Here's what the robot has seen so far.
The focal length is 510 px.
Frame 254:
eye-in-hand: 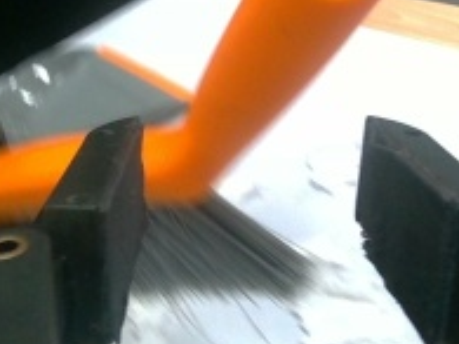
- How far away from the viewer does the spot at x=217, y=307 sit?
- The spot at x=217, y=307 sits about 29.2 cm away.
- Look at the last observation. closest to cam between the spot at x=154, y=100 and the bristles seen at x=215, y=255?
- Going with the bristles seen at x=215, y=255.
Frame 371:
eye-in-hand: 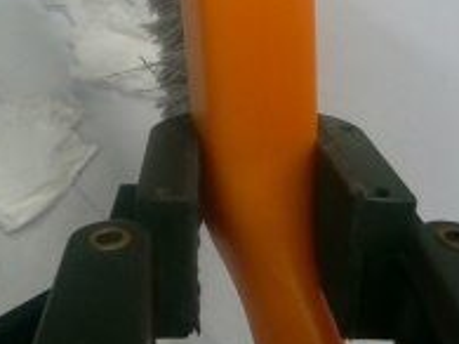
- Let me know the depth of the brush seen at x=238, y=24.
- The depth is 8.4 cm.
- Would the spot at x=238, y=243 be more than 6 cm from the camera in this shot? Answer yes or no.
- yes
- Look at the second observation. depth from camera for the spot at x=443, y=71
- Looks like 25.2 cm.
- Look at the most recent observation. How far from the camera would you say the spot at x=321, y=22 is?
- Estimated at 25.5 cm.
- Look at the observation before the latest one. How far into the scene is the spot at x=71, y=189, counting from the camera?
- I'd estimate 7.5 cm.
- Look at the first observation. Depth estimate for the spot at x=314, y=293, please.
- Depth: 28.2 cm.
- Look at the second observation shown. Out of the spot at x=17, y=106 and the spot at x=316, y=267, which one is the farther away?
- I think the spot at x=17, y=106.
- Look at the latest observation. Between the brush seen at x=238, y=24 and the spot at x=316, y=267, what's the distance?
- ~4.6 cm
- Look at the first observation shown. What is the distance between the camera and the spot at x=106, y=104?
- Approximately 46.7 cm.
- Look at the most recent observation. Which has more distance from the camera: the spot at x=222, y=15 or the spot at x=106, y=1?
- The farther one is the spot at x=106, y=1.
